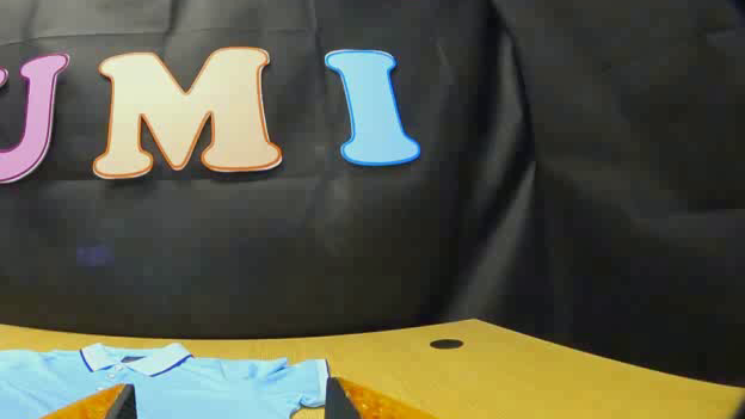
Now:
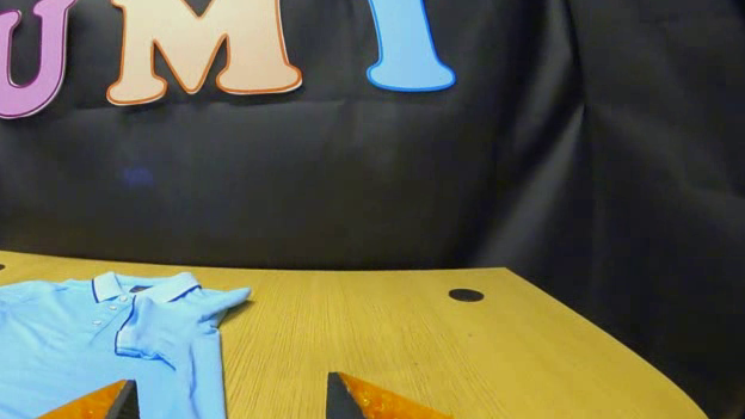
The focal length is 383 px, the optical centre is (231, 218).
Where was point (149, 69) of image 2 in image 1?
[136, 144]
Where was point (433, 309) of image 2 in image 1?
[418, 358]
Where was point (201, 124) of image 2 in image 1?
[185, 200]
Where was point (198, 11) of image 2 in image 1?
[184, 86]
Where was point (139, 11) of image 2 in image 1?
[127, 83]
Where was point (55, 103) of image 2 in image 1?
[38, 171]
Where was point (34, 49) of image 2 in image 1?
[18, 112]
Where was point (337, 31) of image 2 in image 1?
[313, 108]
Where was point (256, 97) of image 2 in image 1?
[238, 174]
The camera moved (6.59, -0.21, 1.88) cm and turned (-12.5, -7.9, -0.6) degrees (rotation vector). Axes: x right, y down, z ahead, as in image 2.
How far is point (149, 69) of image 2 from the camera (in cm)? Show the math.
In image 1: (136, 144)
Lens distortion: too large to triangulate
Estimated depth ~ 66.2 cm
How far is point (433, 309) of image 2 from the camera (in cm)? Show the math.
In image 1: (418, 358)
Lens distortion: too large to triangulate
Estimated depth ~ 45.6 cm
